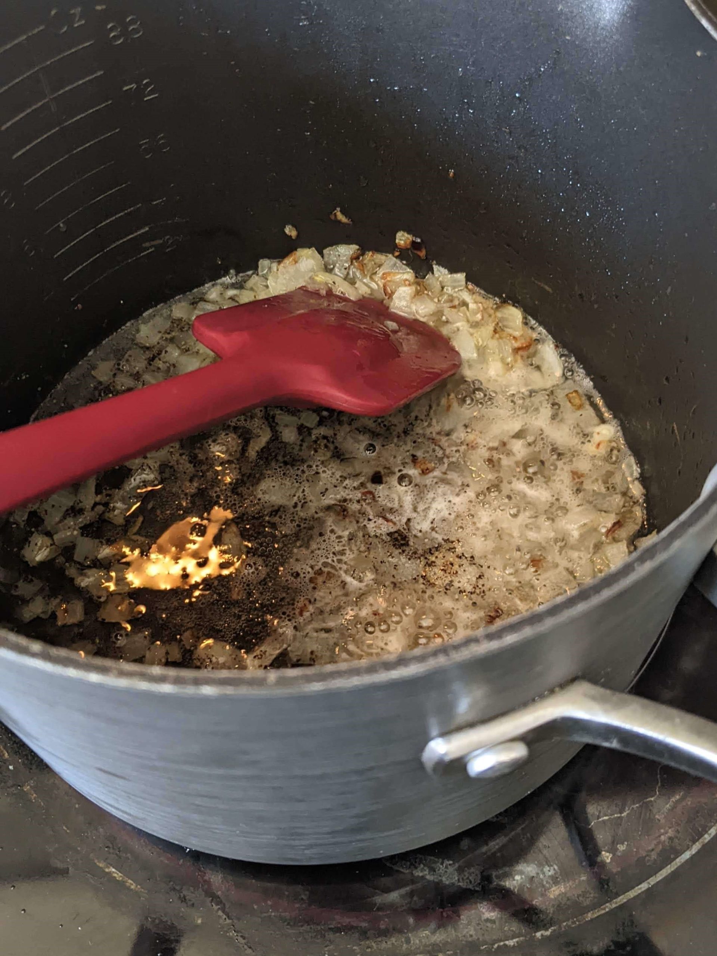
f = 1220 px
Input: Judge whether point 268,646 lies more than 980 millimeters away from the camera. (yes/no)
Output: no
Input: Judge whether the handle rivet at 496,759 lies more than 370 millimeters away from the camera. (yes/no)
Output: no
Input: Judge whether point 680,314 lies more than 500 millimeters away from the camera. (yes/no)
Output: no
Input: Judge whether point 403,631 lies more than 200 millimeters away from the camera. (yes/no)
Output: yes
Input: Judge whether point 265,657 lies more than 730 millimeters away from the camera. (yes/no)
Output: no
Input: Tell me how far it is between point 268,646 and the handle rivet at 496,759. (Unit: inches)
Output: ~5.7 inches
